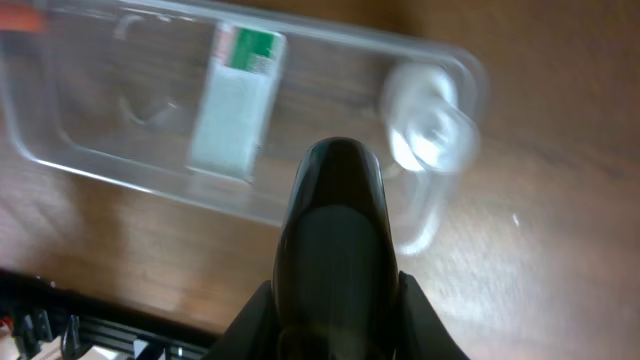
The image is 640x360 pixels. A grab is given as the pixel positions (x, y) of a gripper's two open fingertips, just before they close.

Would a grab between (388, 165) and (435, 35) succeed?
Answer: Yes

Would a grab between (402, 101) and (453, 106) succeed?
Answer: No

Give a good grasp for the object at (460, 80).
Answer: [[368, 106], [489, 112]]

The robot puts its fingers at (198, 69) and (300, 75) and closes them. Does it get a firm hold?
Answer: Yes

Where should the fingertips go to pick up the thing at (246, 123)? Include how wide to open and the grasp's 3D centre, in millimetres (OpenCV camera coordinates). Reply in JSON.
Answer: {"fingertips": [[202, 88], [284, 107]], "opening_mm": 72, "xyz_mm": [-62, -68, 270]}

